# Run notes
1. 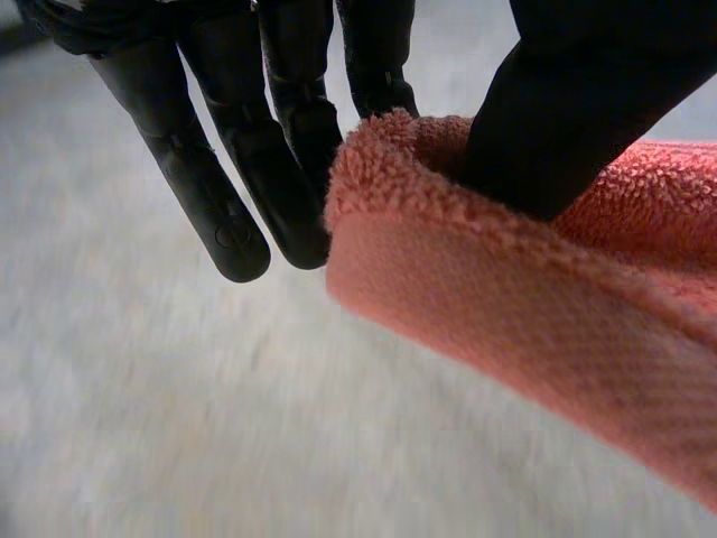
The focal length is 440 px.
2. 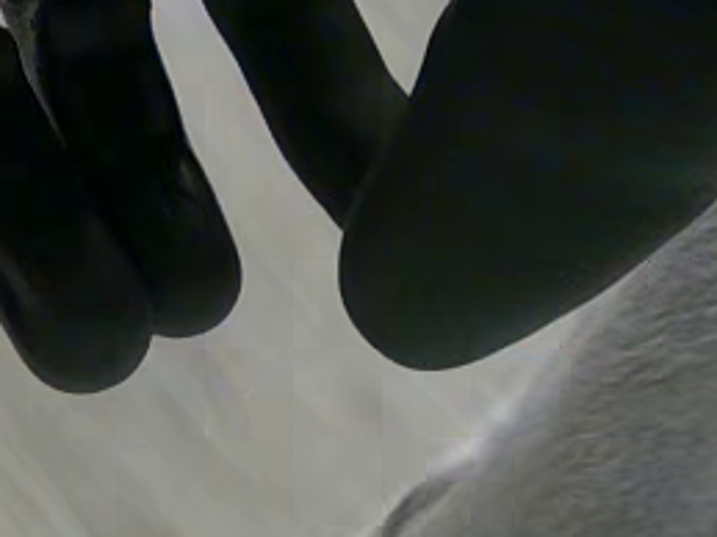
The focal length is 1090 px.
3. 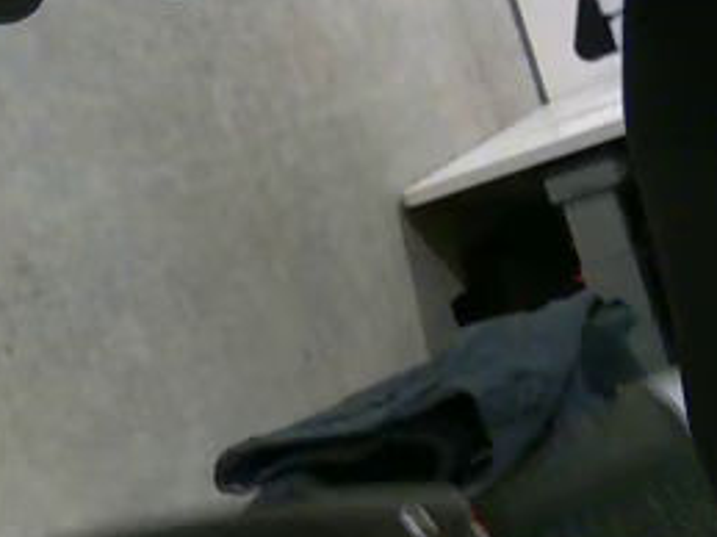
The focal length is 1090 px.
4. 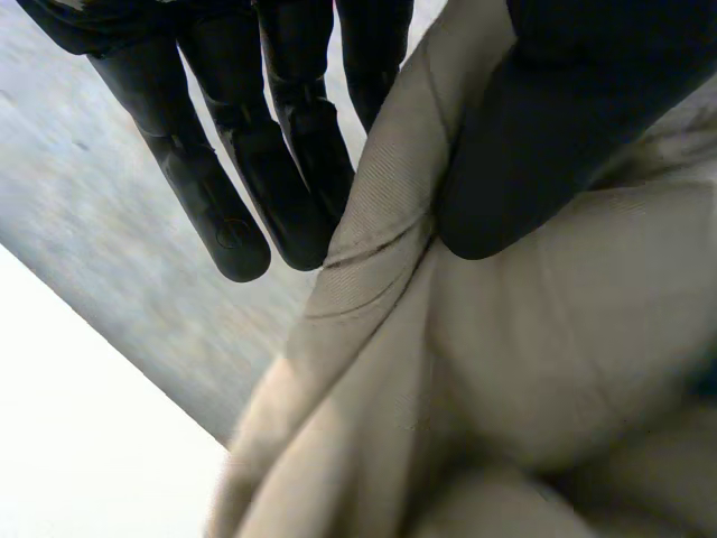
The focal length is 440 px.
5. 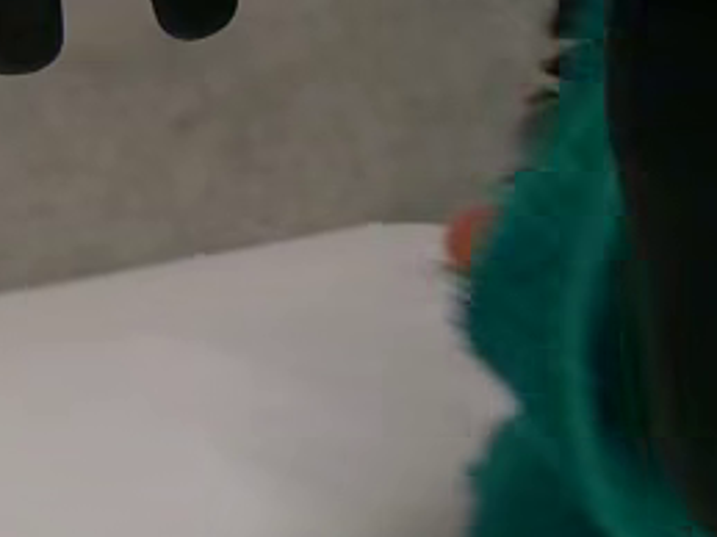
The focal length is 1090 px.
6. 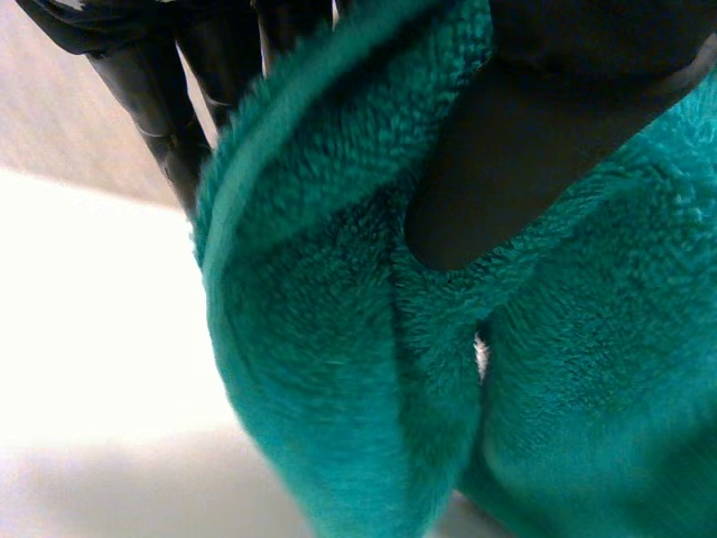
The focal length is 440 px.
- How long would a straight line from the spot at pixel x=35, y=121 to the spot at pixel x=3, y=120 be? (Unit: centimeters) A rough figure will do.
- Roughly 3 centimetres in a straight line.
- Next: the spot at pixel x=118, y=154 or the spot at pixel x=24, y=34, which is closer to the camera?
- The spot at pixel x=24, y=34 is closer.
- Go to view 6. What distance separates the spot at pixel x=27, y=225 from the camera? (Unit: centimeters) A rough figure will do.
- 40 centimetres from the camera.
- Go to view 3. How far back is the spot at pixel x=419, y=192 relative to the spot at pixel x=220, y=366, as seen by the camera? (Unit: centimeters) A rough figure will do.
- I'd say 59 centimetres.
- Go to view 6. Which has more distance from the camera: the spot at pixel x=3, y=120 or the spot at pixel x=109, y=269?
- The spot at pixel x=3, y=120 is deeper.
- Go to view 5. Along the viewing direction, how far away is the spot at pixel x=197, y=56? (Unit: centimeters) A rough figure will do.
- Its depth is about 84 centimetres.
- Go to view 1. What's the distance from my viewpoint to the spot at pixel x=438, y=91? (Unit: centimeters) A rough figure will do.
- Somewhere near 98 centimetres.
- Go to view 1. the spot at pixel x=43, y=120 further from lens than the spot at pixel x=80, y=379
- Yes.
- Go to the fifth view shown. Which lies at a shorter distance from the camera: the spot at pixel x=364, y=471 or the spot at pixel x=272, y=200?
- the spot at pixel x=364, y=471
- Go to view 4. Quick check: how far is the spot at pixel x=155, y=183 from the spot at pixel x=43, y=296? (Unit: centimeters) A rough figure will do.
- ~15 centimetres
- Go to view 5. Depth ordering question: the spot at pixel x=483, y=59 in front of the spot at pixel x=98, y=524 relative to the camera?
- No.
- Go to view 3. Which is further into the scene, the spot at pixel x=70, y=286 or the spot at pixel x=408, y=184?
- That's the spot at pixel x=408, y=184.
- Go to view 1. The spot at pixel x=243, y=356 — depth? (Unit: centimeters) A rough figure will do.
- 69 centimetres.
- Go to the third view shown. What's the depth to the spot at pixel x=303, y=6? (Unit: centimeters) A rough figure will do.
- Close to 168 centimetres.
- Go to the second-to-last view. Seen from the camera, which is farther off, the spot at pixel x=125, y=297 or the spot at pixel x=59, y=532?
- The spot at pixel x=125, y=297 is the more distant one.
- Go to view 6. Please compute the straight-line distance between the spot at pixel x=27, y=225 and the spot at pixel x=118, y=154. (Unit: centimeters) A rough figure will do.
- Estimated: 21 centimetres.
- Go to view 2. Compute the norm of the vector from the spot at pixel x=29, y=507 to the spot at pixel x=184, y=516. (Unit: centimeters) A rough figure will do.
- Straight line: 10 centimetres.
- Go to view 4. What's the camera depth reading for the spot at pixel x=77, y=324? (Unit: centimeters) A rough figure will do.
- Roughly 40 centimetres.
